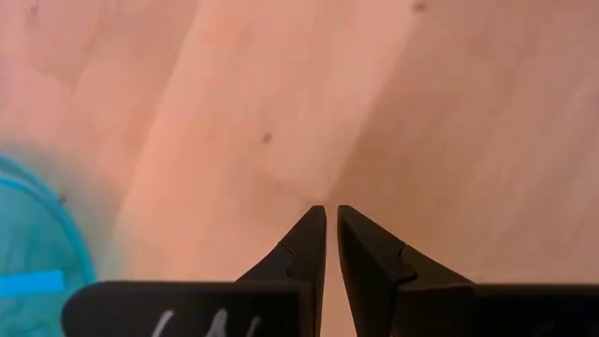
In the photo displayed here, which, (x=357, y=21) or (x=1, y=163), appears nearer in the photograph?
(x=357, y=21)

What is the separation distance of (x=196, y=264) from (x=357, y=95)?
114mm

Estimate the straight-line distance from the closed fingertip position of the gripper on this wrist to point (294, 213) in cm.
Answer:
3.6

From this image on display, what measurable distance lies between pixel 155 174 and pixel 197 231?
0.036 meters

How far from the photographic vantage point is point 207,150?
148 millimetres

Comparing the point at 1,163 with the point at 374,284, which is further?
the point at 1,163

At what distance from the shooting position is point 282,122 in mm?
141

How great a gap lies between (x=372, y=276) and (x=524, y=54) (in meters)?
0.118

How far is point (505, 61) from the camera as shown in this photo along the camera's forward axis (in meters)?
0.125

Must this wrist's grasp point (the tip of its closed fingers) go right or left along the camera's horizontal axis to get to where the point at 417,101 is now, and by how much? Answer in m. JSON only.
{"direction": "right", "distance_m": 0.040}

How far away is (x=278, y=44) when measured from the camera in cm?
13.9

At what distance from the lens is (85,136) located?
0.518 feet

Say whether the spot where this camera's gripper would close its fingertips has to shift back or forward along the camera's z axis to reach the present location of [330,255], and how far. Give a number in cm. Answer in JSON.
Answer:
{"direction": "forward", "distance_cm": 3.2}

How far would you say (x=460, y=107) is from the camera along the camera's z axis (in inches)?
5.07

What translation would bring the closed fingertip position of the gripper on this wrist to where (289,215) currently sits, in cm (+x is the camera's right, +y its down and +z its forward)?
(-1.6, 0.2, 3.4)

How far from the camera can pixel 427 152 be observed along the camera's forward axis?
0.132 meters

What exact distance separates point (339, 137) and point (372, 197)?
0.102ft

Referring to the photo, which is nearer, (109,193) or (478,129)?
(478,129)

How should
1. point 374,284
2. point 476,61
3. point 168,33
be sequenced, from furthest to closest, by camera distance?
point 168,33, point 476,61, point 374,284

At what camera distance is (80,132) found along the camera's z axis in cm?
15.8

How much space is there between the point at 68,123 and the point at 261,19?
116 millimetres

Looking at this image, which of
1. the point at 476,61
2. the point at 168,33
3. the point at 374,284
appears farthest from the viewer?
the point at 168,33

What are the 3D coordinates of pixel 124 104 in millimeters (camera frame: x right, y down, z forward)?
(-90, -34, 153)

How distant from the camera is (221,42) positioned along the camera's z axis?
14.3cm

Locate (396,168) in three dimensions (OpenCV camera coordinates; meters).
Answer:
(0.042, -0.001, 0.135)

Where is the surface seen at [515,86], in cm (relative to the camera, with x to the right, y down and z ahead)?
(8.9, -3.5, 12.5)
